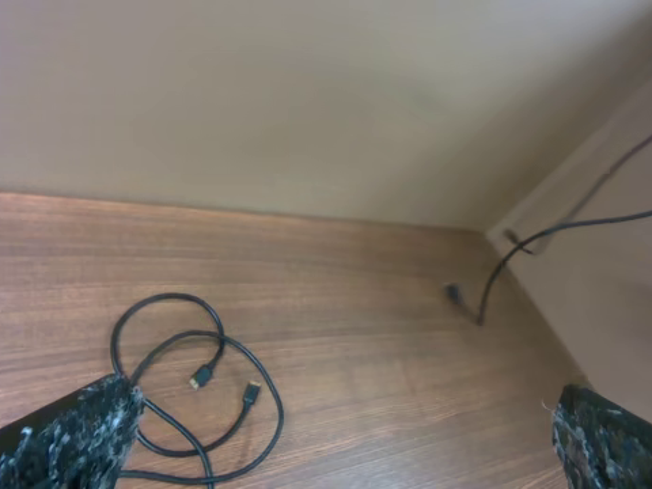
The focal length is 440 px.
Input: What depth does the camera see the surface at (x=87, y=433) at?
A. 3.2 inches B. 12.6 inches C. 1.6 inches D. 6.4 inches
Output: A
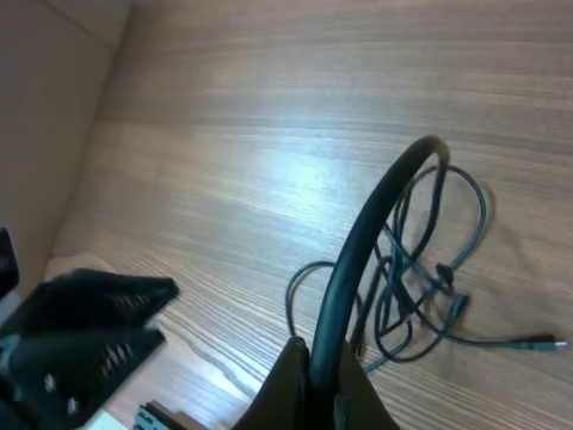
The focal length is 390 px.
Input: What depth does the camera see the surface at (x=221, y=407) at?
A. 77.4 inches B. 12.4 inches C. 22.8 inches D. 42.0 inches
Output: C
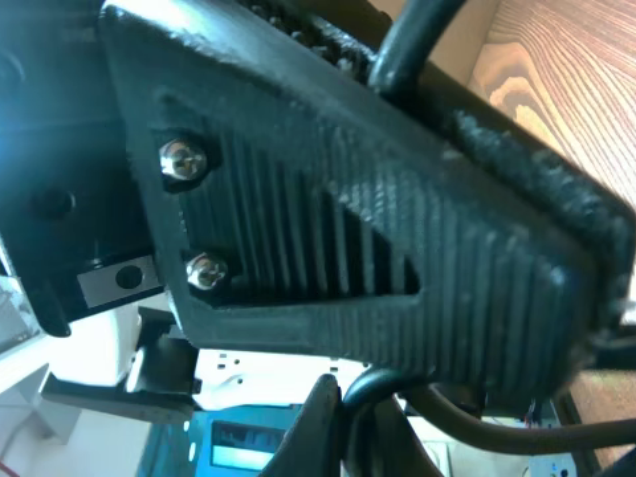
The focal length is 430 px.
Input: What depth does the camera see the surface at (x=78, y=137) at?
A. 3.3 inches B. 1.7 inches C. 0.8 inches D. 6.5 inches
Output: A
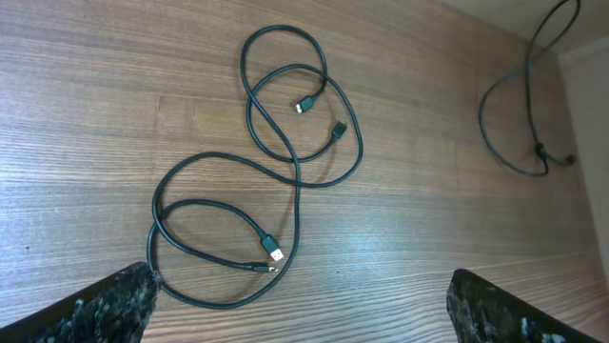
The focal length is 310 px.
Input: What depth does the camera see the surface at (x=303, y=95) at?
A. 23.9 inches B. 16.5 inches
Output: B
